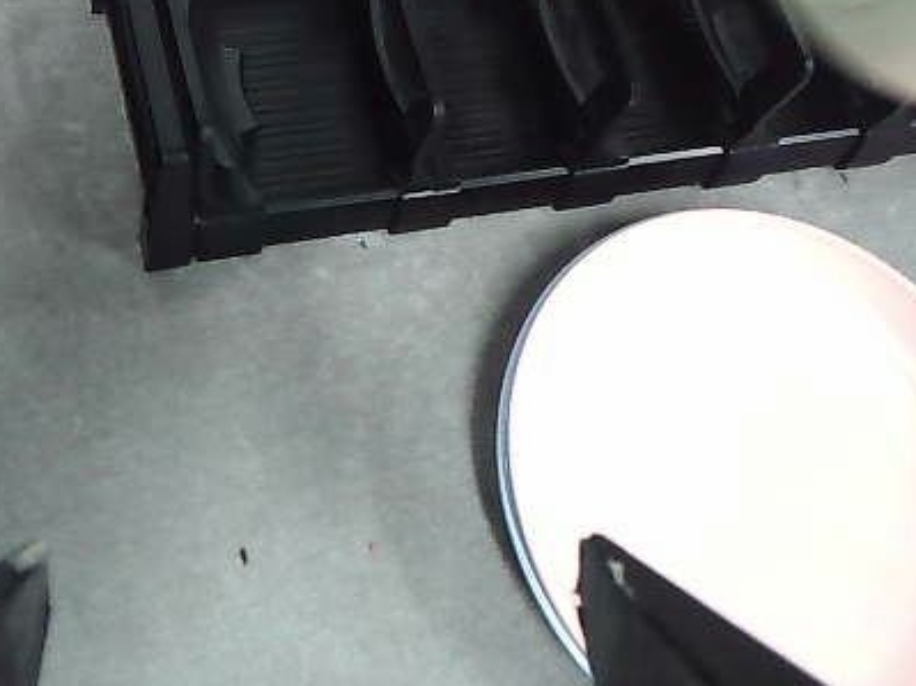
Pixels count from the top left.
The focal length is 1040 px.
(1) Estimate how much forward motion is left before the fingertips come level with the pink plate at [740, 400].
A) 14.9 centimeters B) 8.8 centimeters C) 25.2 centimeters D) 42.8 centimeters
Solution: C) 25.2 centimeters
(2) The rack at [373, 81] — how much sideways and how much up or down to line up?
A) right 2.1 centimeters, up 1.8 centimeters B) left 2.1 centimeters, up 1.8 centimeters
Solution: A) right 2.1 centimeters, up 1.8 centimeters
(3) Distance the end effector must still advance to come level with the rack?
A) 62.2 centimeters B) 30.2 centimeters
Solution: B) 30.2 centimeters
(4) Looking at the image, is the pink plate situated on the gripper's left or right?
A) right B) left
Solution: A) right
